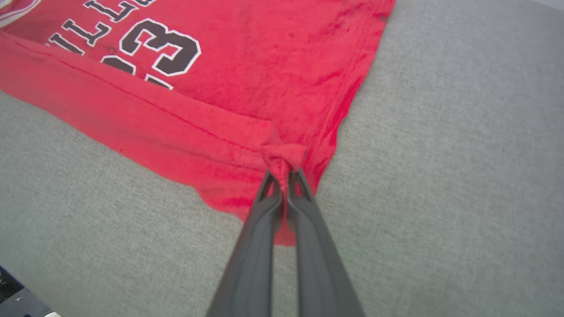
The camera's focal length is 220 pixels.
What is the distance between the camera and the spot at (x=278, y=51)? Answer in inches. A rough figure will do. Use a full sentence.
The camera is separated from the spot at (x=278, y=51) by 7 in.
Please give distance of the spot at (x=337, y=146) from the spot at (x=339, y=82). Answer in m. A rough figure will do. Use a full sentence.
As the crow flies, the spot at (x=337, y=146) to the spot at (x=339, y=82) is 0.05 m.
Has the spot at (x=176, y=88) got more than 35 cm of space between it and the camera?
no
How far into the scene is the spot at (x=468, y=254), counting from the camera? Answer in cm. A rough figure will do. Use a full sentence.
The spot at (x=468, y=254) is at a depth of 14 cm.
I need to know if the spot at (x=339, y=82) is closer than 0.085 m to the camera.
no
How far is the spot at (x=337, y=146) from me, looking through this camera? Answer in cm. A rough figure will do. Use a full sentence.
The spot at (x=337, y=146) sits 16 cm from the camera.
